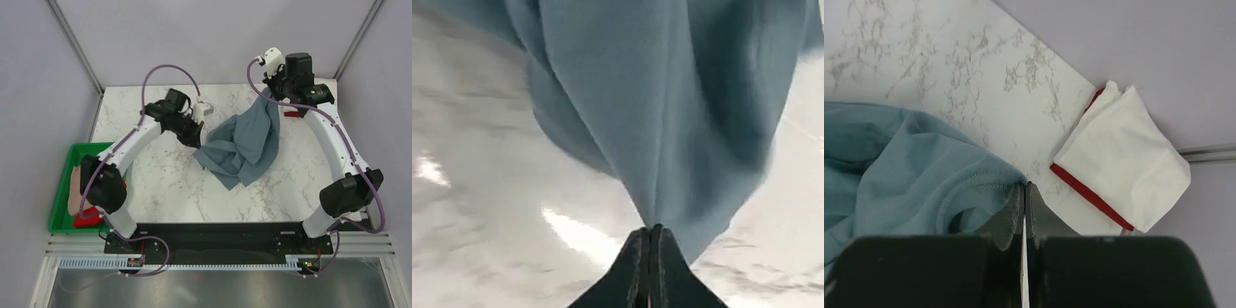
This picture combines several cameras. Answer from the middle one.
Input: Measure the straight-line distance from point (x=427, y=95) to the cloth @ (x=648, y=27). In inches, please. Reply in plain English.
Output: The distance separating point (x=427, y=95) and the cloth @ (x=648, y=27) is roughly 4.3 in.
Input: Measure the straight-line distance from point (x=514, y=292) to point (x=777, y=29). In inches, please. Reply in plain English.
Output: The distance separating point (x=514, y=292) and point (x=777, y=29) is roughly 8.0 in.
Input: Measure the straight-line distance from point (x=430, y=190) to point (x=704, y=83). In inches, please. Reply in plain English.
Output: The distance separating point (x=430, y=190) and point (x=704, y=83) is roughly 5.9 in.
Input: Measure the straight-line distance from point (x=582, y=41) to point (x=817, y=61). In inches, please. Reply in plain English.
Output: The distance separating point (x=582, y=41) and point (x=817, y=61) is roughly 6.0 in.
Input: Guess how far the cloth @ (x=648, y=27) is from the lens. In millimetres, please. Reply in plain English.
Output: The cloth @ (x=648, y=27) appears at a camera distance of 232 mm.
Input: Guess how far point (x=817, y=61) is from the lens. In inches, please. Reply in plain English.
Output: The distance from the camera to point (x=817, y=61) is 12.0 in.
